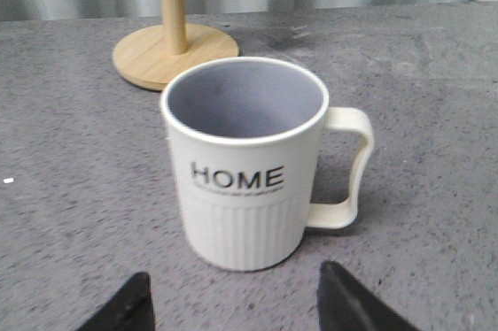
Input: From the fingertips, how far forward (along the gripper axis) is the cup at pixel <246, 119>?
Output: Approximately 14.1 centimeters
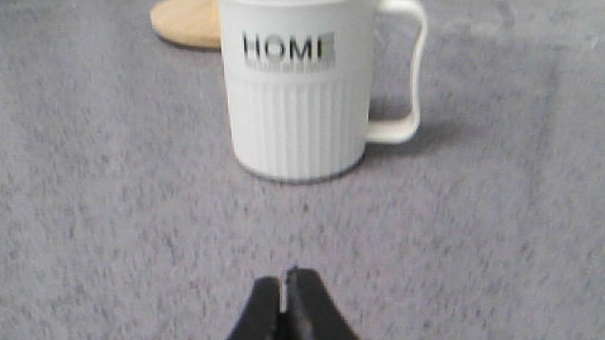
Input: From the fingertips, how far forward (along the gripper axis) is the cup at pixel <298, 13>?
Output: Approximately 17.3 centimeters
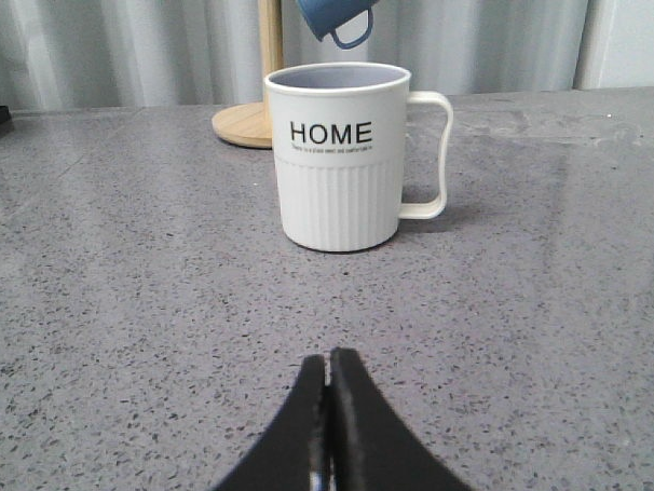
Input: From the fingertips, how far forward (along the gripper axis) is the cup at pixel <338, 113>?
Output: Approximately 16.8 centimeters
